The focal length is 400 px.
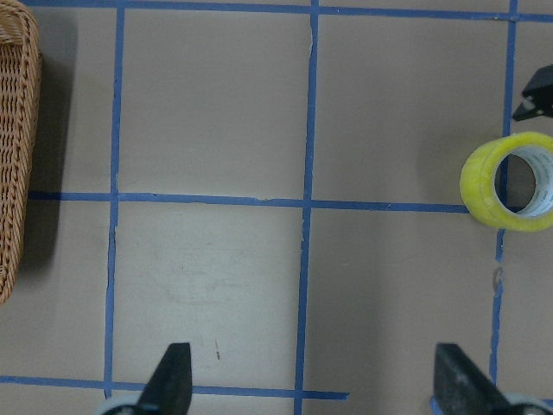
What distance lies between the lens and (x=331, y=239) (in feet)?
1.636

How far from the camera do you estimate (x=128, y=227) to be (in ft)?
1.645

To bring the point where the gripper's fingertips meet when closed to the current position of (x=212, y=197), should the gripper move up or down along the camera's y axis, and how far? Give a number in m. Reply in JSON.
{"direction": "up", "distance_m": 0.072}

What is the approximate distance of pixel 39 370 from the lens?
505 millimetres

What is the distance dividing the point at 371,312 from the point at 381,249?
80mm

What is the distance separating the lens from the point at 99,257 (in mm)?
502

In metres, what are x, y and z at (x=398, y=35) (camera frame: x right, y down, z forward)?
(0.148, -0.215, 0.494)

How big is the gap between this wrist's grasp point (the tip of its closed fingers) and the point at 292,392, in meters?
0.383

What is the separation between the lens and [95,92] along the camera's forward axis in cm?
49.9

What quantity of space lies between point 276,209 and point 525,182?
0.313 m

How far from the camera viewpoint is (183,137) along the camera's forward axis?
49.9 centimetres

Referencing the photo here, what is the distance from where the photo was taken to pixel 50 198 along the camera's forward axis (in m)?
0.502

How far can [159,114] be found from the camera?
1.637 feet

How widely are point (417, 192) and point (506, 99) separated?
0.520 feet

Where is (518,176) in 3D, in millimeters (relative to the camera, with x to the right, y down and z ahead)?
(298, -40, 498)

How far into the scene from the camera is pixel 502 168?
49.8cm

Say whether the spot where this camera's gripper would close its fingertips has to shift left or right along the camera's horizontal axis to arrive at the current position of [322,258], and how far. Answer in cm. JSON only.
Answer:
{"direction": "right", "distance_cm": 4.2}

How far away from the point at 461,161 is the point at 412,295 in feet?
0.582

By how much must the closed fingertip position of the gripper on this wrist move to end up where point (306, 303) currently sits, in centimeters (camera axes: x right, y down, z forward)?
(2.2, 6.1, 34.0)

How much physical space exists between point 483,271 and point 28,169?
1.832ft

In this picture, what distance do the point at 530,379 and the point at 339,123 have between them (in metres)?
0.400

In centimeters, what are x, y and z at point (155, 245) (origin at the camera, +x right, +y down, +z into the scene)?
(-15.4, 4.6, 50.1)
